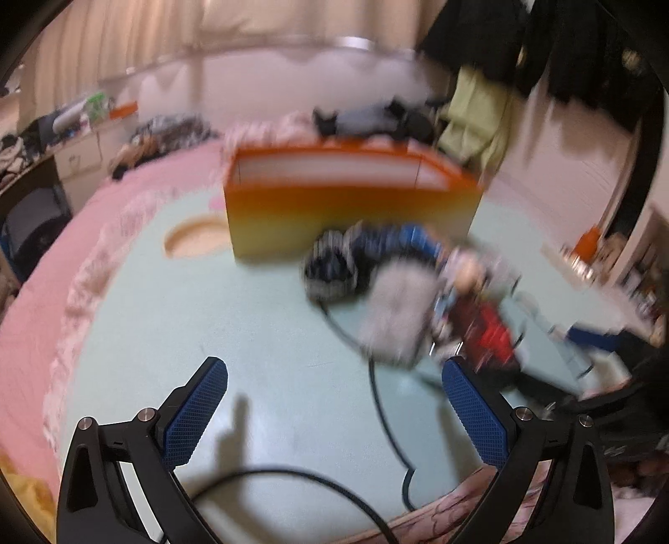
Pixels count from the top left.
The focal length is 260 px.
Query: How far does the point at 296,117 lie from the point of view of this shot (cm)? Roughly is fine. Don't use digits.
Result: eighty-nine centimetres
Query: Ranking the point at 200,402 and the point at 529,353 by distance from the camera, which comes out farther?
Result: the point at 529,353
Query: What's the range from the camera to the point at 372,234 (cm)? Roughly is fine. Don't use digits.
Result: seventeen centimetres
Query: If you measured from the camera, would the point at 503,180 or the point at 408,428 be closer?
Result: the point at 408,428
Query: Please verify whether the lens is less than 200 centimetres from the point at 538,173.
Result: yes
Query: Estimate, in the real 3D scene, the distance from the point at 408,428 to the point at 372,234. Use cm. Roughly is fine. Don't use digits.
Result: twelve centimetres
